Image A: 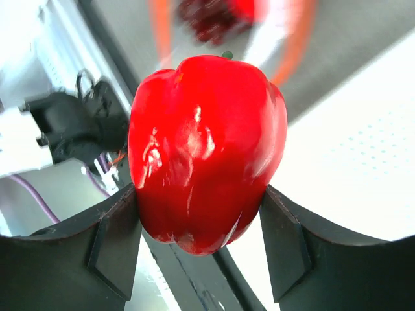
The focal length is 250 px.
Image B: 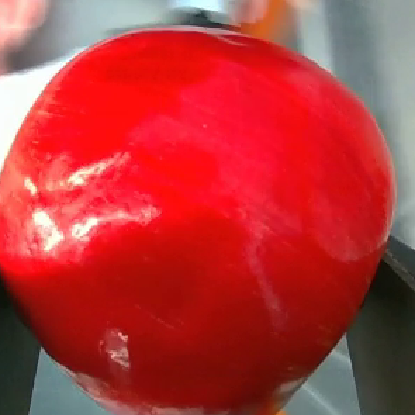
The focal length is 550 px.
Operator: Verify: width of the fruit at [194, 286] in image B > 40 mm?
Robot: Yep
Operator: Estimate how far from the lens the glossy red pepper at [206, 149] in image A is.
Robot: ~97 mm
